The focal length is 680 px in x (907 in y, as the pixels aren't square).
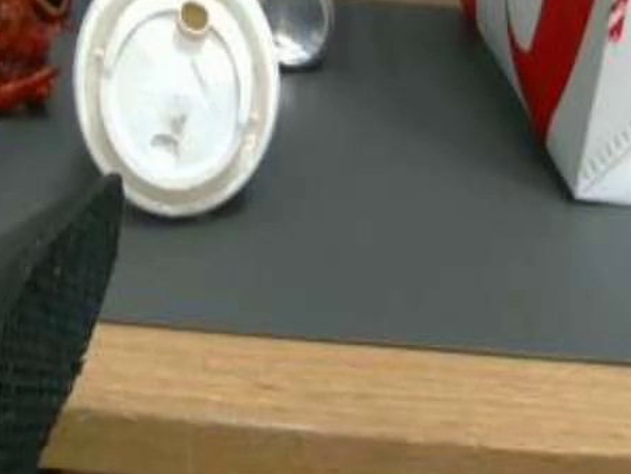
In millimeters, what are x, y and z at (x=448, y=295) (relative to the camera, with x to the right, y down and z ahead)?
(58, 19, 300)

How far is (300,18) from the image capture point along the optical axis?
46.9cm

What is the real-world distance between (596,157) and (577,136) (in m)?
0.013

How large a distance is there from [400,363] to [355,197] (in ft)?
0.347

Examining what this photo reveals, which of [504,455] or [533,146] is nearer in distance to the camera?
[504,455]

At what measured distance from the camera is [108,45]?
11.93 inches

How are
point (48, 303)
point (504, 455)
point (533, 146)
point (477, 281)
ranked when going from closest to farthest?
point (48, 303), point (504, 455), point (477, 281), point (533, 146)

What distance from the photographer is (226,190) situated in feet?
1.078

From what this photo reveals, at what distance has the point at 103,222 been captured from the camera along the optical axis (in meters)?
0.115

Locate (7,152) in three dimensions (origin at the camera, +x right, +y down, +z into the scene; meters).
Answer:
(-0.166, -0.035, 0.374)

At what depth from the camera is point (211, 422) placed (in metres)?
0.244

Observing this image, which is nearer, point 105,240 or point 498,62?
point 105,240

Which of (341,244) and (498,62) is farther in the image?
(498,62)

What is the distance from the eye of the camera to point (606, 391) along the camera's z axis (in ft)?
0.851

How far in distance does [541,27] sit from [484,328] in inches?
6.77

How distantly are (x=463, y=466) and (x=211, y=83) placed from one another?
165 mm

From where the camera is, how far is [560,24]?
370 mm

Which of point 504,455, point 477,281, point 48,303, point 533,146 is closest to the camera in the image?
point 48,303

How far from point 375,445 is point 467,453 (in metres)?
0.032

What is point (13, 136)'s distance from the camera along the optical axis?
387 millimetres

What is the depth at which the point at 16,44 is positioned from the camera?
443mm

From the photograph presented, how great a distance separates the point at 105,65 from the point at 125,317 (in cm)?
8.6

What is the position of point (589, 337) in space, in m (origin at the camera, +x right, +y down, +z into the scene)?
(0.114, 0.031, 0.281)
